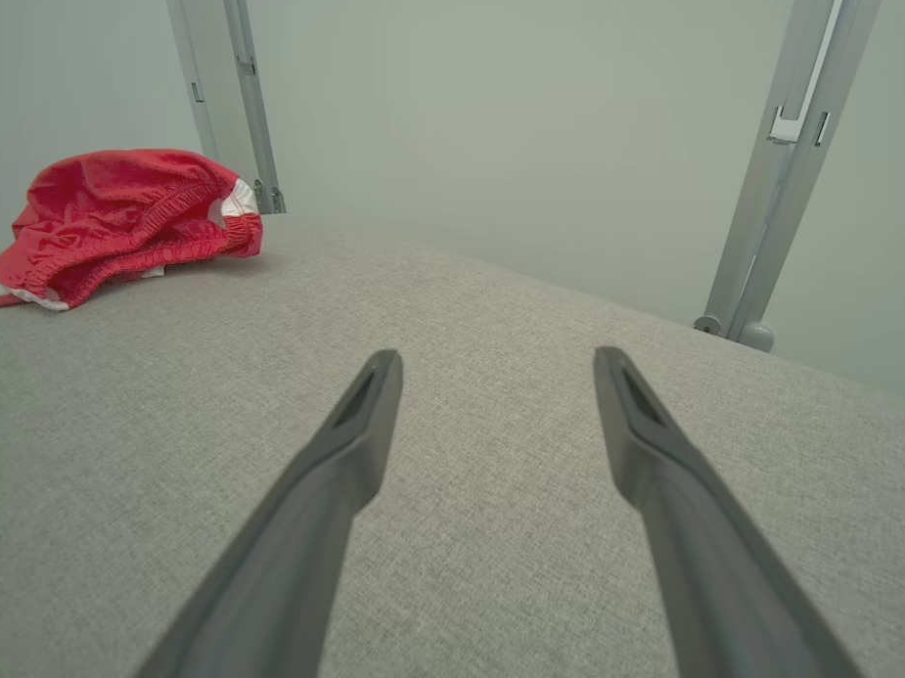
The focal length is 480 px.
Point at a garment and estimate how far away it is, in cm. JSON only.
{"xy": [119, 219], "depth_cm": 40.6}
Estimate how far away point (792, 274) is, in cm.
58.9
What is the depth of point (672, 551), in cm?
6.8
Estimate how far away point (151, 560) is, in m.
0.202
